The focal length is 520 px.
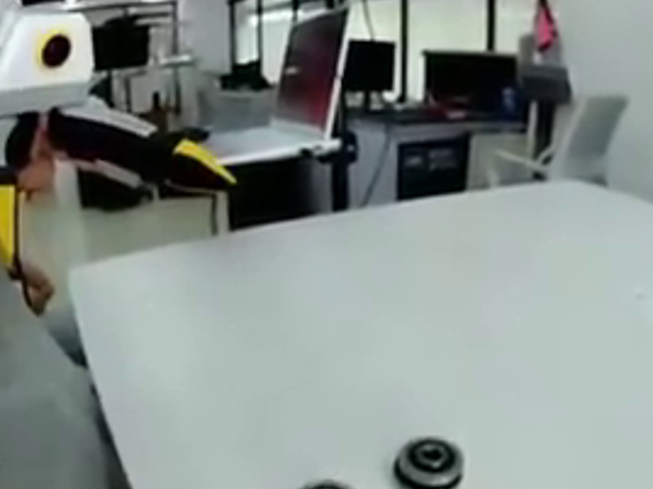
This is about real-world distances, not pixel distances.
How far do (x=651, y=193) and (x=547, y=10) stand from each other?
3.897 ft

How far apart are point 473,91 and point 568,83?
770 mm

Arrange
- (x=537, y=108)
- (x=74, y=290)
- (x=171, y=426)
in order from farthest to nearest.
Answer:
(x=537, y=108) → (x=74, y=290) → (x=171, y=426)

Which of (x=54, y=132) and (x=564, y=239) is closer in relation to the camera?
(x=54, y=132)

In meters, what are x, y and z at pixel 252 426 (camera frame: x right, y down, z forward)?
(-0.054, 0.131, 0.354)

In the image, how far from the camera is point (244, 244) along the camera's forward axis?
71.2 cm

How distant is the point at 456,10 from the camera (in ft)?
11.56

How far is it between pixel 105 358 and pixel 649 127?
244.9 cm

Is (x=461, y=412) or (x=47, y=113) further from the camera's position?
(x=461, y=412)

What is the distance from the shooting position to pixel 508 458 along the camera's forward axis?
0.32 metres

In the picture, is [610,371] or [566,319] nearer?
[610,371]

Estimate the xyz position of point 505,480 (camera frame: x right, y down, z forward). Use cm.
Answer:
(11.7, 15.3, 29.8)

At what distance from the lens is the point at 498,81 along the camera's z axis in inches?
114.11

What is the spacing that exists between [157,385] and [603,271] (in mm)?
581

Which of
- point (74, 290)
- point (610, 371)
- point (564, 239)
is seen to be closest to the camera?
point (610, 371)

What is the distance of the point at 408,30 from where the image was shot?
3.96m

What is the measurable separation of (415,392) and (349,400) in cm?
5.4

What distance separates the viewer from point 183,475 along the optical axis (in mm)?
303

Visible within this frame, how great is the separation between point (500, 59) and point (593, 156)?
1.22 meters

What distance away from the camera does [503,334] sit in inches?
18.86

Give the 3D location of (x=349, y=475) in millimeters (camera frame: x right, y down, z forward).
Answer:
(14, 148, 309)

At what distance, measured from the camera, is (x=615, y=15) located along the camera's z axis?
6.880ft

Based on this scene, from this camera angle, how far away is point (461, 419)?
36.1 cm
